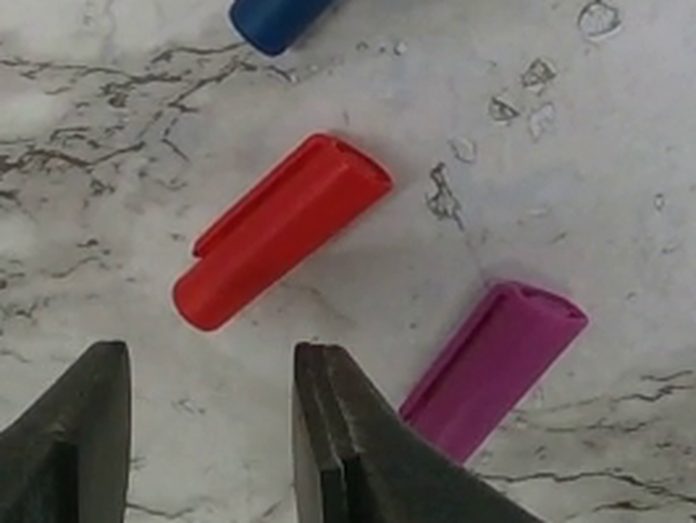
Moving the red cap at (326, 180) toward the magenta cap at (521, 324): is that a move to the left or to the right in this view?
right
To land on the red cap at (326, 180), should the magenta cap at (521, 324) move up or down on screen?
up
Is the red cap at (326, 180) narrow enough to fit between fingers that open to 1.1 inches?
yes
